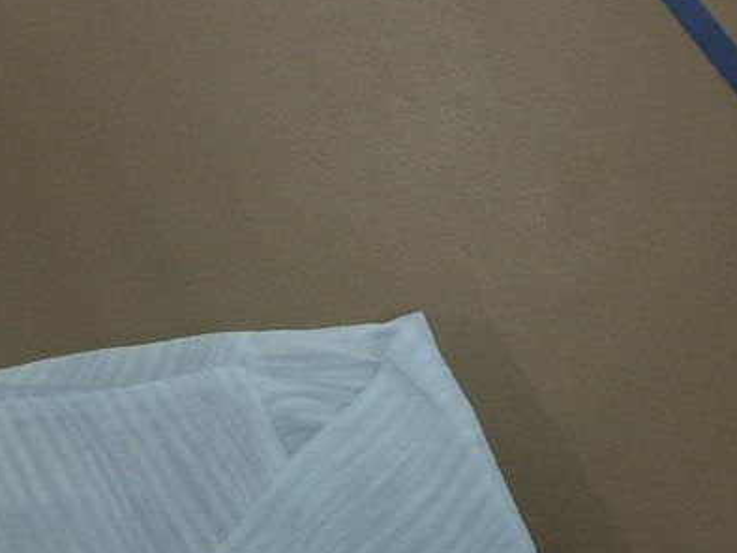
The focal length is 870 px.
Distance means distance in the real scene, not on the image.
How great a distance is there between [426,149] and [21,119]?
5.41 inches

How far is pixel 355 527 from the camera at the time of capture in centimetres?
22.7

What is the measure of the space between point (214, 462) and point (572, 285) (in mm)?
112

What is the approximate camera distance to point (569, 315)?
24.4 centimetres

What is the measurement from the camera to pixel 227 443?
245 mm

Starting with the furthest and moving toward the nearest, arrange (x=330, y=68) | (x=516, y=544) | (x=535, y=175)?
(x=330, y=68) > (x=535, y=175) > (x=516, y=544)

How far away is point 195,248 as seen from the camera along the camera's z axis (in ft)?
0.885

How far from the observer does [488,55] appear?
276 millimetres

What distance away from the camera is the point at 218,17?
29.7cm

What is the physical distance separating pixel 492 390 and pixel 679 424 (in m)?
0.051

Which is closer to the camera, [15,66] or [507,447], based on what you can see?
[507,447]

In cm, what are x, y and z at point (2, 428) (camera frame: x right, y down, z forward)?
(-10.6, 4.4, 25.9)

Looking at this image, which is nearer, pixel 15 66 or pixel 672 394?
pixel 672 394

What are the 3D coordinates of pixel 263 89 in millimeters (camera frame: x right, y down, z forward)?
(-34, -62, 285)

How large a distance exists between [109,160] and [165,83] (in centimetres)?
3.2

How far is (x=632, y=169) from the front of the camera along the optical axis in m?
0.255

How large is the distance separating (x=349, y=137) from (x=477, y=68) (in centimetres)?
4.7

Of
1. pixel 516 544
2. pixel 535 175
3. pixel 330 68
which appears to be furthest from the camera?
pixel 330 68

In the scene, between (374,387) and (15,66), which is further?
(15,66)

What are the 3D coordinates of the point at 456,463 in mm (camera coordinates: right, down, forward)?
(23, 48, 222)

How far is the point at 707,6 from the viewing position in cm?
26.9

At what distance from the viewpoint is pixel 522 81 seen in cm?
27.1

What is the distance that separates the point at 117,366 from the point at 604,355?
14.1cm
